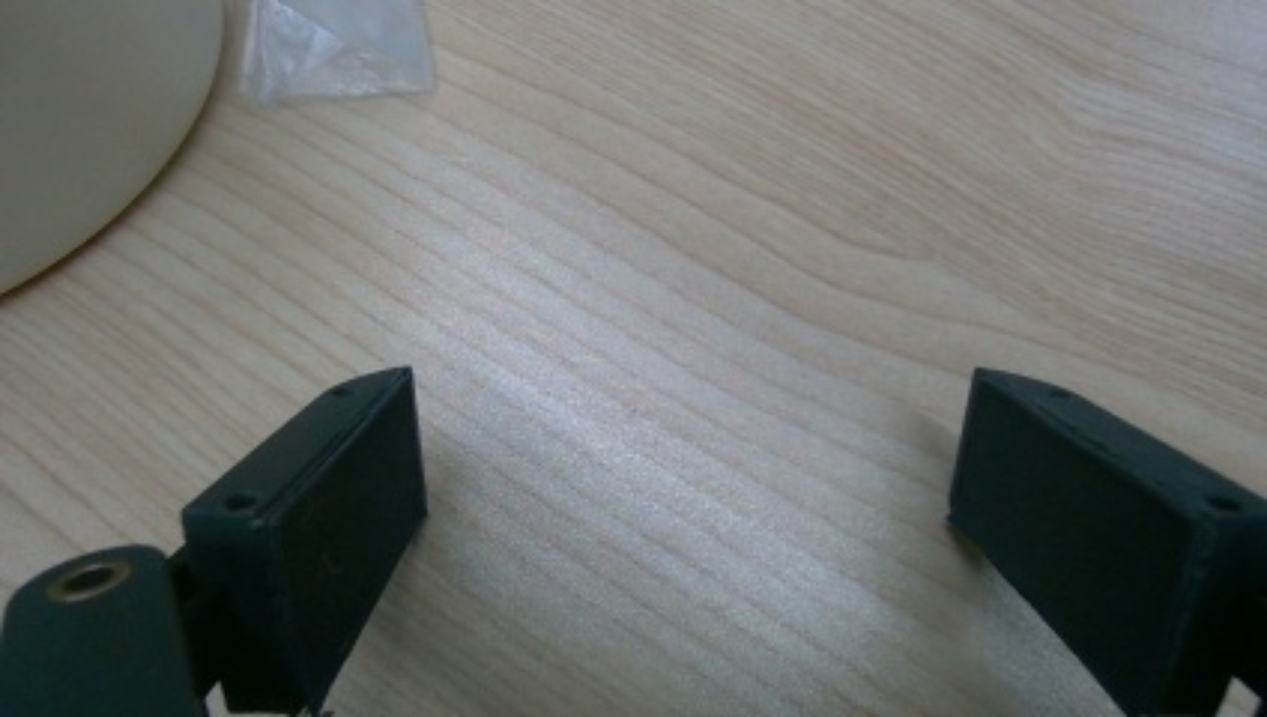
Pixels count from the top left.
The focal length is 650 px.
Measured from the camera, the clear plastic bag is 13.4 cm away.
